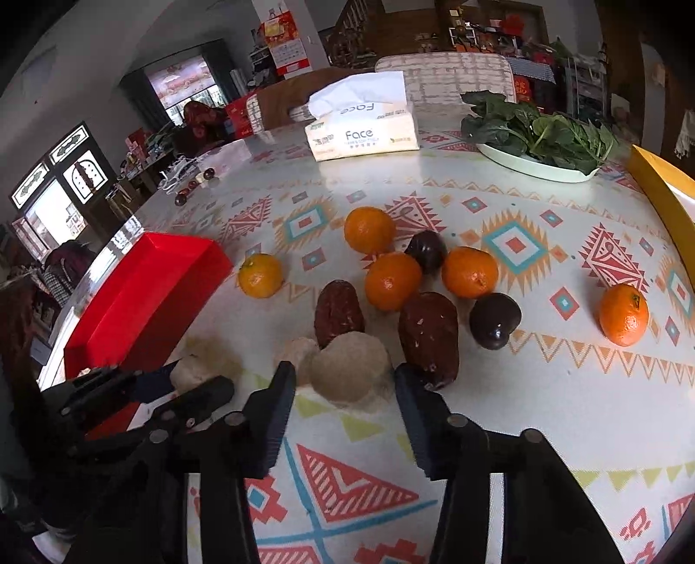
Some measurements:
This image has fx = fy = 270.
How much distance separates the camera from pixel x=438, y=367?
As far as I can tell, pixel x=438, y=367 is 10.9 cm from the camera.
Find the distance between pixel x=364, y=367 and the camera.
In camera coordinates, pixel x=364, y=367 has a depth of 10.7 cm.
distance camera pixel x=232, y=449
Pixel x=232, y=449 lies at roughly 6.3 cm from the camera.
